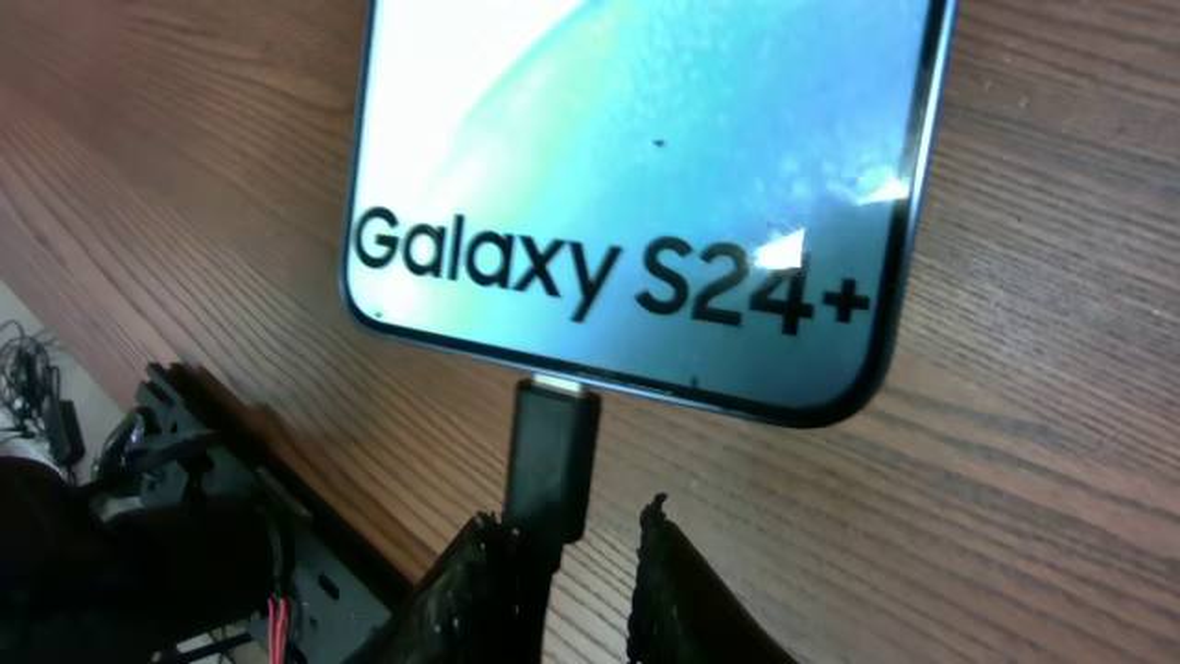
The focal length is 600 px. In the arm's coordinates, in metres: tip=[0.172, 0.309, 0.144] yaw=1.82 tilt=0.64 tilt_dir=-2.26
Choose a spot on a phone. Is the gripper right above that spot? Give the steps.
Phone: pixel (640, 159)
Going straight down, the gripper lands at: (583, 549)
Error right in the picture ≈ 0.017 m
Error up in the picture ≈ 0.054 m
Picture right, in the arm's axes = (cos(yaw), sin(yaw)) = (cos(1.82), sin(1.82)) = (-0.247, 0.969)
Picture up, in the arm's axes = (-sin(yaw), cos(yaw)) = (-0.969, -0.247)
Move = error right × picture right + error up × picture up = 0.017 × (-0.247, 0.969) + 0.054 × (-0.969, -0.247) = (-0.057, 0.003) m
Target = tip + move = (0.172, 0.309) + (-0.057, 0.003) = (0.115, 0.312) m
Distance to move = √((-0.057)² + 0.003²) = 0.057 m
Lined up (within 0.02 m)? 0.057 ≥ 0.02, so no
